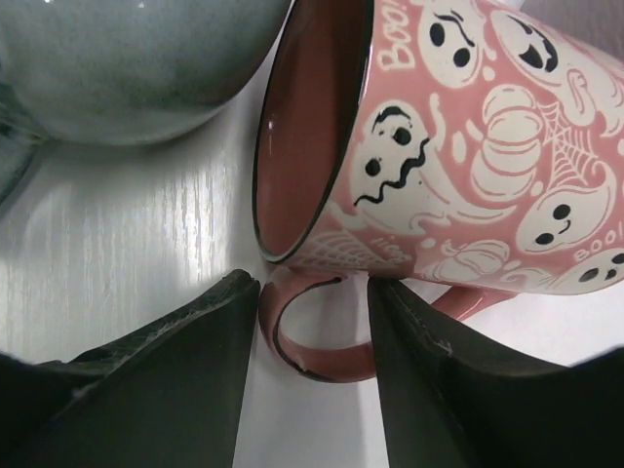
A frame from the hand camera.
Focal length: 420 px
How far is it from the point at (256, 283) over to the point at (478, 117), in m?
0.087 m
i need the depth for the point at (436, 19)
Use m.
0.083 m
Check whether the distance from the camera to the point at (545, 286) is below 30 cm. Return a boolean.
True
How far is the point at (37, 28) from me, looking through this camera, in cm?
6.7 cm
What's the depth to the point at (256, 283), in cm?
14.2 cm
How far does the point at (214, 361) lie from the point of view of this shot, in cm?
9.2 cm
